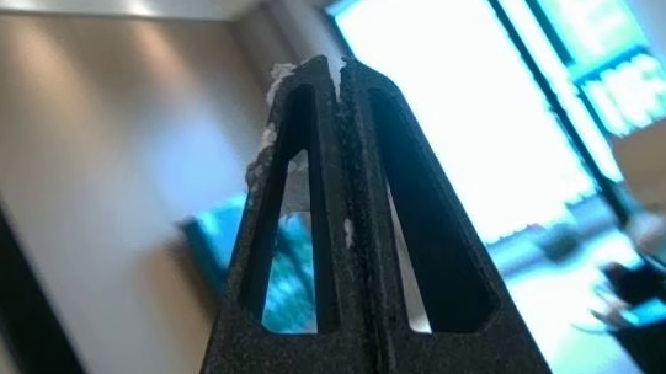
How much distance separates the camera from the spot at pixel [597, 356]?
=> 3.93 m.
How much distance separates the camera from the spot at pixel [180, 241]?
=> 3.40 m.
How much distance separates the camera from the spot at pixel [619, 208]?
=> 4.48 m.
How much distance separates the camera from the spot at pixel [639, 92]?
=> 4.21 m.
How much distance separates the camera from the spot at pixel [489, 149]?
=> 4.58 m.
How much distance separates the camera from the spot at pixel [442, 83]?
=> 4.54 m.
